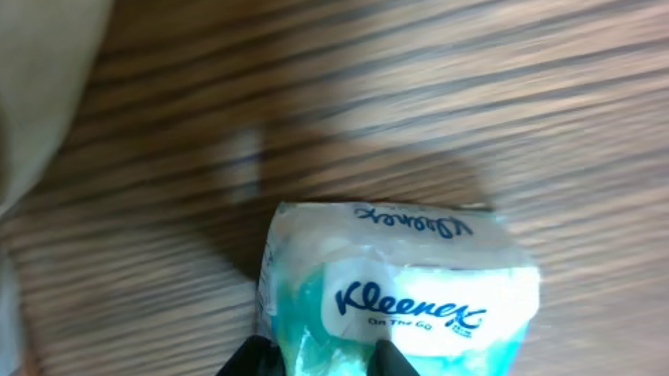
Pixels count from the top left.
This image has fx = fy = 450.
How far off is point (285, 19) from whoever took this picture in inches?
around 3.0 inches

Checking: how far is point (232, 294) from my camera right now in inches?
around 4.2 inches

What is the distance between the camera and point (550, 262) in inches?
around 4.6 inches

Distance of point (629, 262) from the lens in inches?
around 4.7 inches

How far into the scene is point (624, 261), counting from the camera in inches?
around 4.7 inches

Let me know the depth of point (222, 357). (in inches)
around 4.6 inches

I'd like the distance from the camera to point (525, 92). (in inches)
around 3.6 inches

